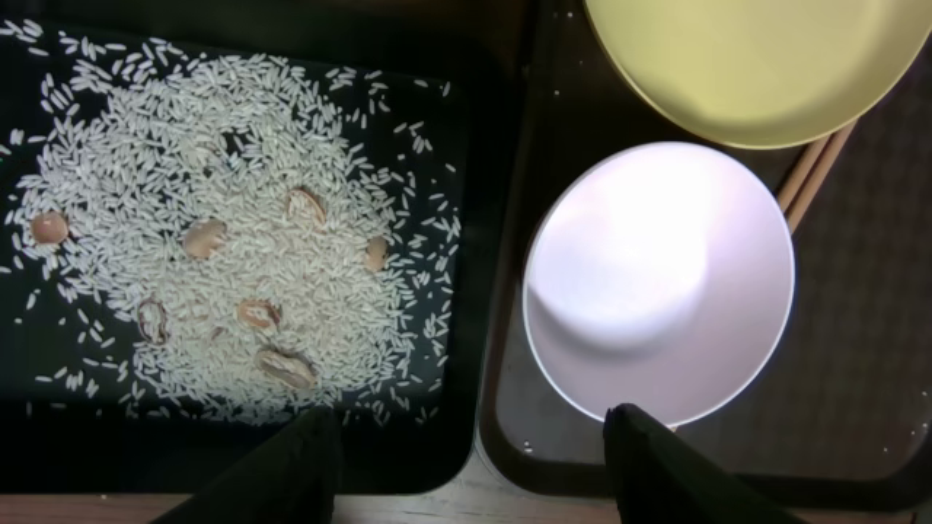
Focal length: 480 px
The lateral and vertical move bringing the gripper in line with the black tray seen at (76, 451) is 16.2 centimeters left and 8.3 centimeters down.
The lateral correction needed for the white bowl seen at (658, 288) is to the right.
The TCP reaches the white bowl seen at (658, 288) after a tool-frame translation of 9.6 centimeters right, 4.5 centimeters down and 13.8 centimeters forward.
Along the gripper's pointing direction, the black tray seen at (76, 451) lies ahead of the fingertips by 6.8 centimeters.
